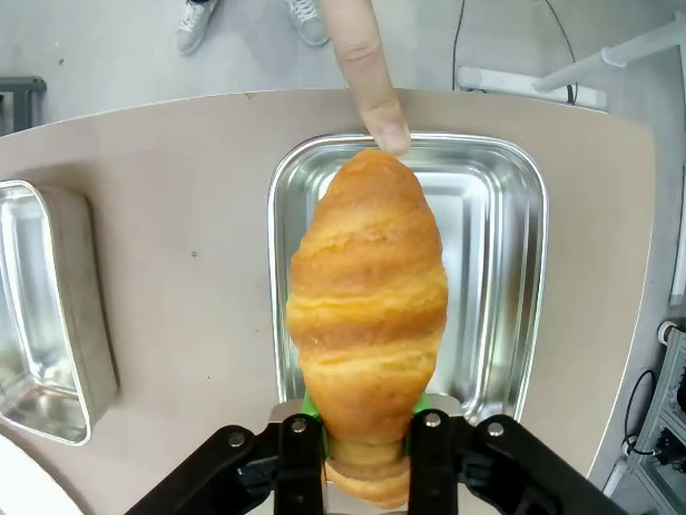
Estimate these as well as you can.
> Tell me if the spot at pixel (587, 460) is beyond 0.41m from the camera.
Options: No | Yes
No
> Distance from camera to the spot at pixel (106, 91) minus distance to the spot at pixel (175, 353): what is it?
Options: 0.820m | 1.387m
0.820m
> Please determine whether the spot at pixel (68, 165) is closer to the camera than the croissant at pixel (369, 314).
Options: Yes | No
No
